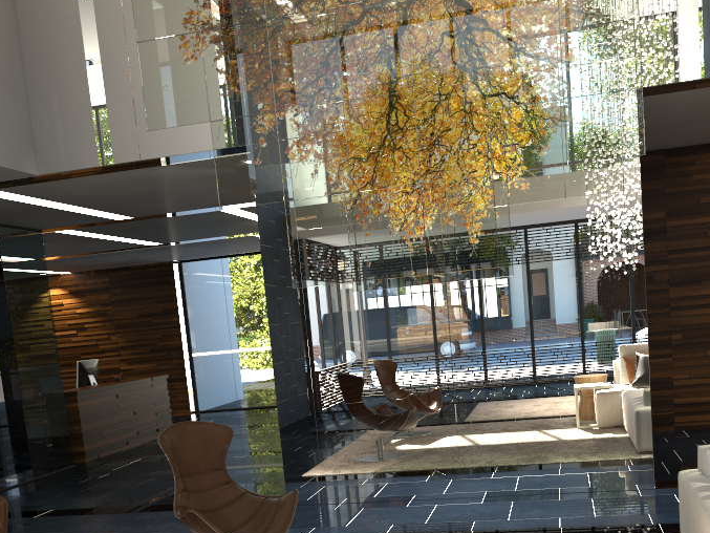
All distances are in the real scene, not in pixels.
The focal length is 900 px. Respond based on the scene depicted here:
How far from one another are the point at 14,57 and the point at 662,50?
15.8 ft

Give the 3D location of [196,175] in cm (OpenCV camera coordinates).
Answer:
(-139, -77, 828)

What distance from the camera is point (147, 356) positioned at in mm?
16750

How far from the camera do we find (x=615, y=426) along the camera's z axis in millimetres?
6495

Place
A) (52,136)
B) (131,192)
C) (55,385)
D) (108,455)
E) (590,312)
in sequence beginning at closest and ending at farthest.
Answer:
(590,312)
(52,136)
(131,192)
(55,385)
(108,455)

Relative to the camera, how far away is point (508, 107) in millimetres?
5852

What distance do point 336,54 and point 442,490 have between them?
3.17 meters

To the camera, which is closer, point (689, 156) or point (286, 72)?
point (286, 72)

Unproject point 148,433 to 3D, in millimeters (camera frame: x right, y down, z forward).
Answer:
(-2942, 2356, 12654)

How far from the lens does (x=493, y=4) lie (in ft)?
19.4

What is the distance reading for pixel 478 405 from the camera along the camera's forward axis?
6717mm

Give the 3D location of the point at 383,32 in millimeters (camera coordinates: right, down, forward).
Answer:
(175, -1415, 6041)

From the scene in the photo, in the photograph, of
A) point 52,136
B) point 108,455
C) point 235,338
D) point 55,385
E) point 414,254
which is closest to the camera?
point 414,254

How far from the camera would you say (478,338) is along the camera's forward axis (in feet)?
22.1

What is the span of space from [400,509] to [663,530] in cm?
199

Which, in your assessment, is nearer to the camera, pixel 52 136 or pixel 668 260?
pixel 52 136

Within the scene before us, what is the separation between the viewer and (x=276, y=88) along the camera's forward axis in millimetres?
6178

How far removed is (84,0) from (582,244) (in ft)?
13.9

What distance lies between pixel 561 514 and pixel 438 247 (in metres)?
1.95

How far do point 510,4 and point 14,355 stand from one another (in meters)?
6.60

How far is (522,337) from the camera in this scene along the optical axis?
6.67 metres

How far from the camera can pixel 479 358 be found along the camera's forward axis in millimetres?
6730

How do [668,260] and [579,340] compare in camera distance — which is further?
[668,260]
